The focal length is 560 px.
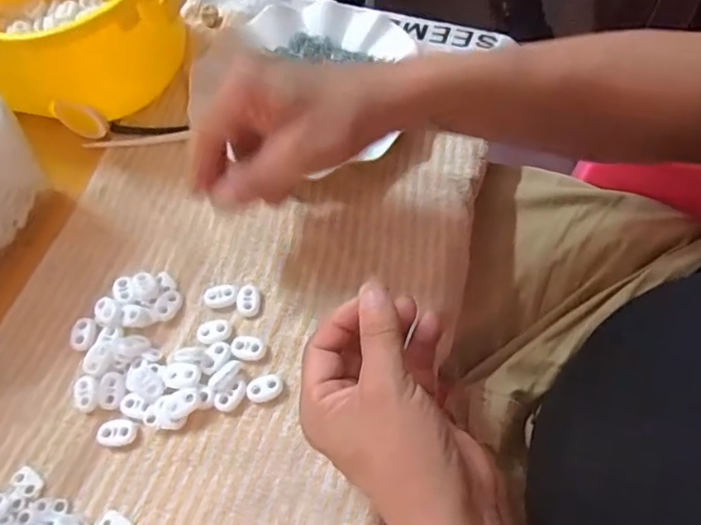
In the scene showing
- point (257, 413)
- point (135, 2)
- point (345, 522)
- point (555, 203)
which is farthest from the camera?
point (555, 203)

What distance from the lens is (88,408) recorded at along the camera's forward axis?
34.9cm

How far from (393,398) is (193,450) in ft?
0.493

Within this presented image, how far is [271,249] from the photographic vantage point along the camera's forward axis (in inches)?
15.70

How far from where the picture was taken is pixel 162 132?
0.457 metres

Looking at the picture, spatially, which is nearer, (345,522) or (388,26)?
(345,522)

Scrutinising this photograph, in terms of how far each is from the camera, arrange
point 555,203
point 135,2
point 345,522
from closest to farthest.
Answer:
point 345,522 → point 135,2 → point 555,203

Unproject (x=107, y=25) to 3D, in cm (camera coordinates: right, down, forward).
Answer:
(-16.3, -16.1, 38.5)

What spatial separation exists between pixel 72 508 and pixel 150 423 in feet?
0.196

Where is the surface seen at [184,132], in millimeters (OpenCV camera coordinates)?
(-132, -104, 453)

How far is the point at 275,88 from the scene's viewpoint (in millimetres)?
300

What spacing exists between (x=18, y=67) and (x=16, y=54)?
0.034 ft

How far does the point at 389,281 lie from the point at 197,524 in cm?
19.0

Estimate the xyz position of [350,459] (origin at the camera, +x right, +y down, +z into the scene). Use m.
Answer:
(0.000, 0.095, 0.268)

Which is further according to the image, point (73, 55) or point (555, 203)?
point (555, 203)

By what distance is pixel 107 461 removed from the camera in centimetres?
33.9

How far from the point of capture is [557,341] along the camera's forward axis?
0.394 metres

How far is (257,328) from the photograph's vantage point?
37.0cm

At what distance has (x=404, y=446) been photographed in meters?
0.249

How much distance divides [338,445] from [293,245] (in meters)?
0.164

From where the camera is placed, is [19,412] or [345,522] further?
[19,412]

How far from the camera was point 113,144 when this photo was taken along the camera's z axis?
453 millimetres

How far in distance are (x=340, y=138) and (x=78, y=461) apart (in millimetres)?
247
